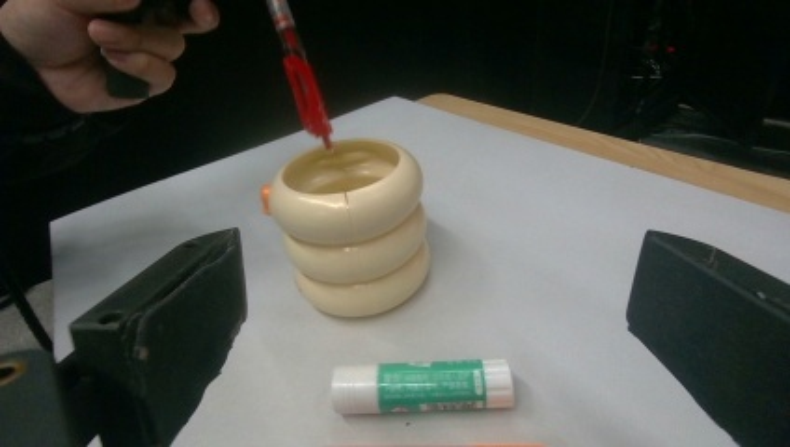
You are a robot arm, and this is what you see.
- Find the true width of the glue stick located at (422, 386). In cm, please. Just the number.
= 2.5
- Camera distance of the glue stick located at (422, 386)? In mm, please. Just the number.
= 211
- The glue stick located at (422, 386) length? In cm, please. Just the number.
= 9.5
